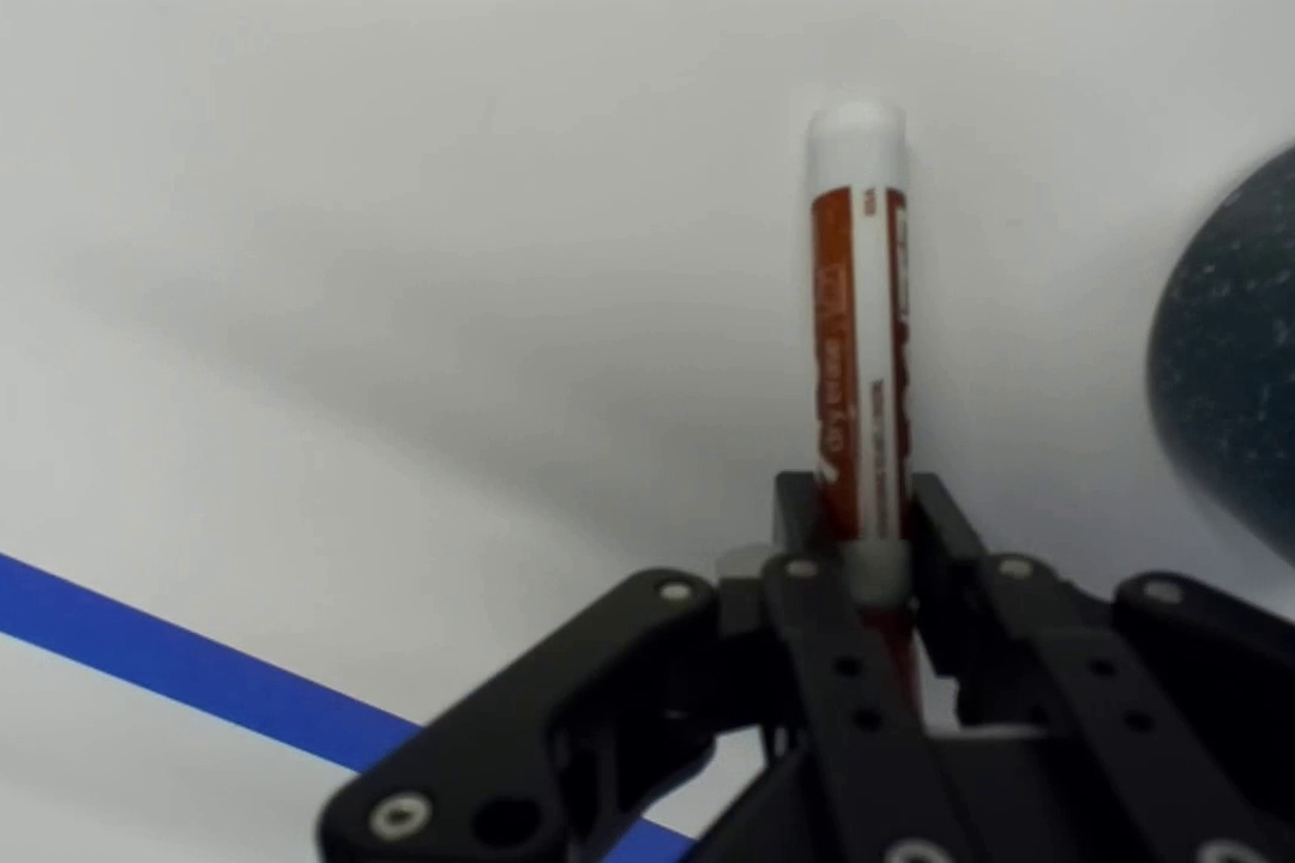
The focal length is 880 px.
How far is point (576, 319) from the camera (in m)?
0.192
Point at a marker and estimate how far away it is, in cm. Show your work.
Location: (856, 136)
Endpoints: (817, 404), (907, 402)
Span in pixels = √((907 - 817)² + (404 - 402)²) = 90 px
Physical span ≈ 1.6 cm
Depth = focal length × physical span / span in pixels = 880 × 1.6 / 90 = 15.6 cm
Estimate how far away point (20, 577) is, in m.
0.218
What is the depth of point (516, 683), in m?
0.101
